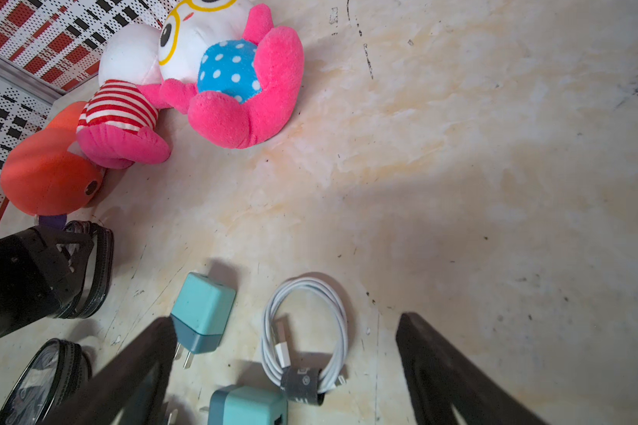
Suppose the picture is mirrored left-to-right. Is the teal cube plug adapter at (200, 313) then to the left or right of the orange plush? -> Left
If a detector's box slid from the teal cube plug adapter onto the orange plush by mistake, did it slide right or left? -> Left
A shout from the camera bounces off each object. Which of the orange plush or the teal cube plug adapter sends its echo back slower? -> The orange plush
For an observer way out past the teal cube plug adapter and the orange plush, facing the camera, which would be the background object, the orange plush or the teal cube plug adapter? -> The teal cube plug adapter
